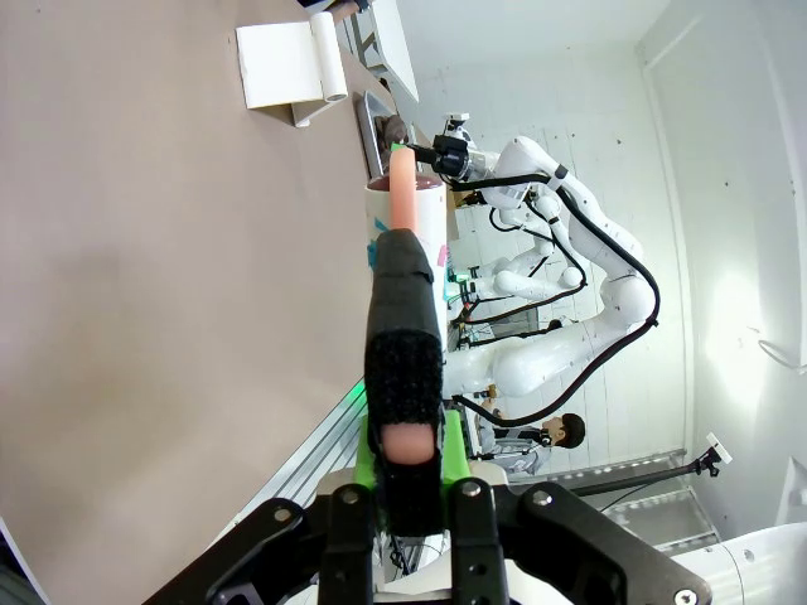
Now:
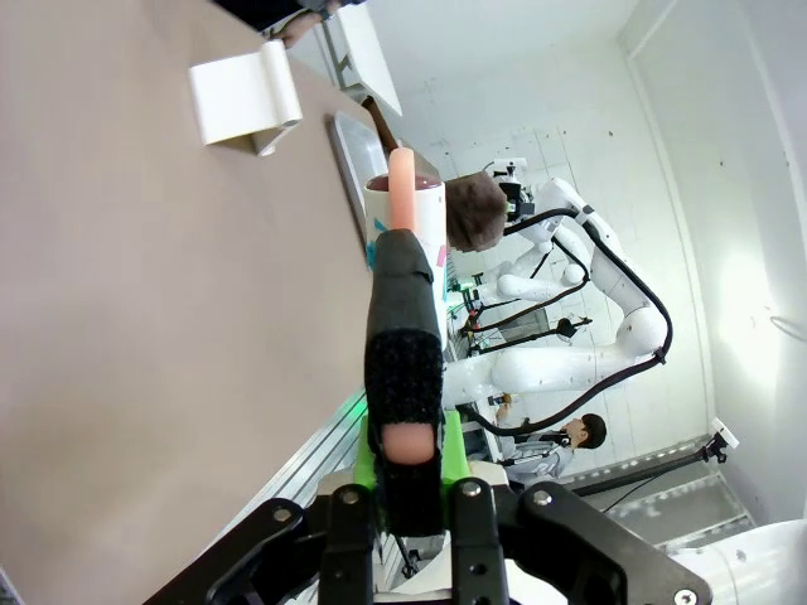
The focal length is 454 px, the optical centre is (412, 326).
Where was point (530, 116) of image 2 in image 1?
[540, 115]
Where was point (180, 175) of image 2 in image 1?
[222, 137]
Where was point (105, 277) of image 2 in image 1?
[143, 235]
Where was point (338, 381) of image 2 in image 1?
[350, 362]
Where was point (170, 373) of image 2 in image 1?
[200, 342]
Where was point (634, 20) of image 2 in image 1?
[656, 33]
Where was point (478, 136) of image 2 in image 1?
[487, 130]
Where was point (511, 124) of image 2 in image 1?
[521, 121]
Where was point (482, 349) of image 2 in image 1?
[471, 342]
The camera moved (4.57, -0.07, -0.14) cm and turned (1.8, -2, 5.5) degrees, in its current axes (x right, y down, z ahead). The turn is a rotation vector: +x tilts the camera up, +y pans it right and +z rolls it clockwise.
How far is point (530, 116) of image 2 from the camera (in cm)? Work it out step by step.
Same point in image 1: (540, 115)
Lens distortion: too large to triangulate
Estimated depth: about 402.9 cm
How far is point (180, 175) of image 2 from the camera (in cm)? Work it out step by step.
Same point in image 1: (222, 137)
Lens distortion: too large to triangulate
Estimated depth: about 39.0 cm
